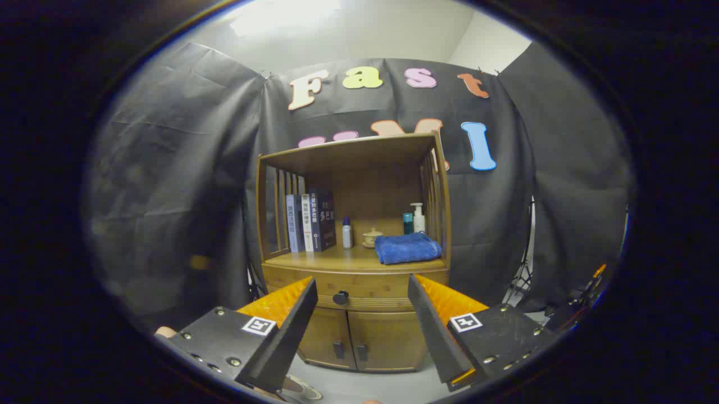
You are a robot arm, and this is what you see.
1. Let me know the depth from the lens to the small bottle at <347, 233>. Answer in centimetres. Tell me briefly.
Close to 71 centimetres.
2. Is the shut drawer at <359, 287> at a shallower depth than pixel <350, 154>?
Yes
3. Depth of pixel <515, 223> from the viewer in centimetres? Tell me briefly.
That's 74 centimetres.
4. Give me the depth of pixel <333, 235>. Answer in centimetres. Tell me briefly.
Around 79 centimetres.
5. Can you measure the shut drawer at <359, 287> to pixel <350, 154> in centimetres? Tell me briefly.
Around 47 centimetres, point to point.
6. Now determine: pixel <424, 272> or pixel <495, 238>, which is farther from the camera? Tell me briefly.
That's pixel <495, 238>.
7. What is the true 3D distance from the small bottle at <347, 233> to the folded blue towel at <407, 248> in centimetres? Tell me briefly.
That's roughly 30 centimetres.
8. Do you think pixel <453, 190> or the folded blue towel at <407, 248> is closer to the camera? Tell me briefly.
The folded blue towel at <407, 248> is in front.
